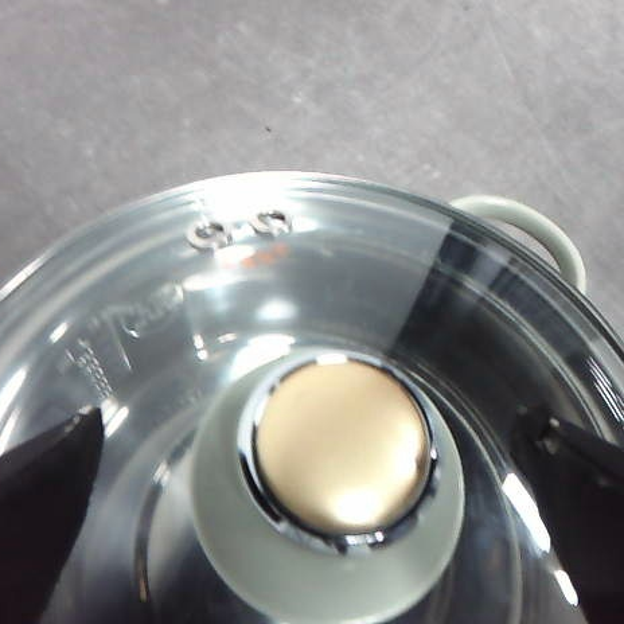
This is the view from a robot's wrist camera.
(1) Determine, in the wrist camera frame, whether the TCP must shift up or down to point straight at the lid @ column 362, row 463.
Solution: Down.
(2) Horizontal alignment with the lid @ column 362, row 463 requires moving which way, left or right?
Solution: Right.
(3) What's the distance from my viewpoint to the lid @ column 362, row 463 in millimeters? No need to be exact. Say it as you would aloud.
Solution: One hundred thirty-seven millimetres.
